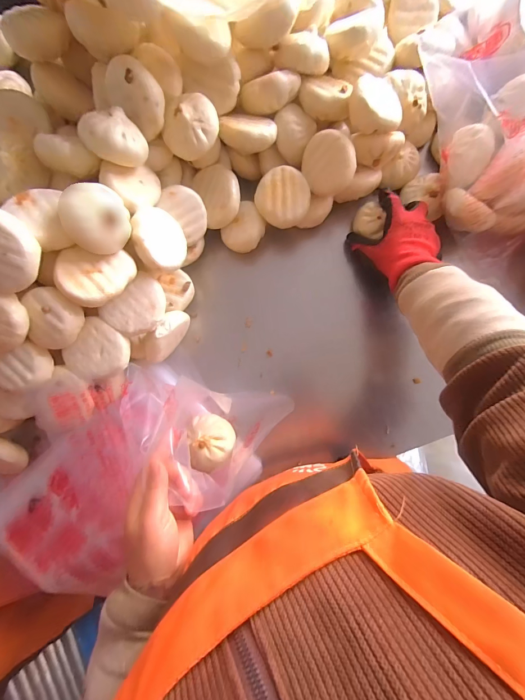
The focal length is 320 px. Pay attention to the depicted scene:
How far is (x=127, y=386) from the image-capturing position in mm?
414

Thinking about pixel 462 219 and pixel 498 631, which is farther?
pixel 462 219

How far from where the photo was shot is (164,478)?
0.30 metres

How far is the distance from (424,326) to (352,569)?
264 millimetres

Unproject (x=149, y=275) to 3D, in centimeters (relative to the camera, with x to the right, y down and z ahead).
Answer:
(-14.6, -9.6, 41.7)

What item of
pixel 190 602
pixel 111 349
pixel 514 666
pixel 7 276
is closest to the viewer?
pixel 514 666

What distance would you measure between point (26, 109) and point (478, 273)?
0.68 metres

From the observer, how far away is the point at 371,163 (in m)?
0.46

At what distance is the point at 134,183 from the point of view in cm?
39.7

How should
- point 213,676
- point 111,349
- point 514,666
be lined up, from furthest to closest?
point 111,349 → point 213,676 → point 514,666

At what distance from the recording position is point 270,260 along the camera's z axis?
0.57 metres

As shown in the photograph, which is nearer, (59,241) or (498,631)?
(498,631)

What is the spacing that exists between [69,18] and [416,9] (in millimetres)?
463

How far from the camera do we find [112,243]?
378mm

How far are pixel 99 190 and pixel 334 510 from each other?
15.29 inches

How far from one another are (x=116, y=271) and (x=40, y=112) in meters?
0.25

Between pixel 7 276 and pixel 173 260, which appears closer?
pixel 7 276

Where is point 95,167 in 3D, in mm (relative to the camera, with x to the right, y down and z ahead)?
(-201, -221, 389)

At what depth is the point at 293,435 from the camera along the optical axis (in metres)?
0.59

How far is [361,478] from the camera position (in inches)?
9.17

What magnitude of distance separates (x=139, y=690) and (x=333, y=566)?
0.437ft

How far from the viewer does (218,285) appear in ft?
1.86

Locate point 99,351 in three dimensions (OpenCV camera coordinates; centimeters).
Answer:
(-21.0, 0.3, 41.4)
